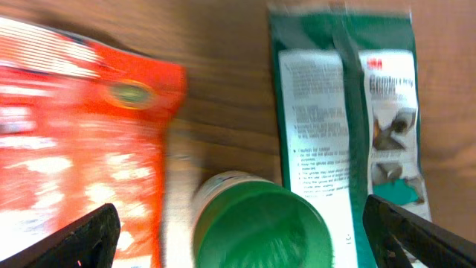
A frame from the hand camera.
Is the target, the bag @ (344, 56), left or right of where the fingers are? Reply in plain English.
In the photo, the bag @ (344, 56) is found to the right of the gripper.
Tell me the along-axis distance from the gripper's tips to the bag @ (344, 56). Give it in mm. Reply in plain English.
The axial distance from the jaws to the bag @ (344, 56) is 140mm.
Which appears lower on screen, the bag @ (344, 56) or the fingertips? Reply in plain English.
In the image, the fingertips appear lower than the bag @ (344, 56).
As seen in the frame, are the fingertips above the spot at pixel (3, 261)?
Yes.
